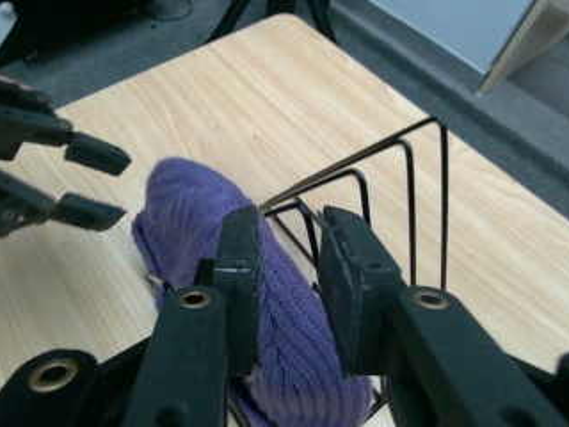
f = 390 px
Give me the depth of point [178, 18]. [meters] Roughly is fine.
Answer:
1.52 m
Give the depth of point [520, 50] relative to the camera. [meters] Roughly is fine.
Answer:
1.27 m
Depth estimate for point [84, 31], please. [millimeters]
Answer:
1378 mm
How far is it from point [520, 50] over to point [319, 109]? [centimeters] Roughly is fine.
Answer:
115 cm
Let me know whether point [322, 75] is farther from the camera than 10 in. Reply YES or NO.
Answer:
YES
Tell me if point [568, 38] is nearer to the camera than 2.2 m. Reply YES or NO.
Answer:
YES
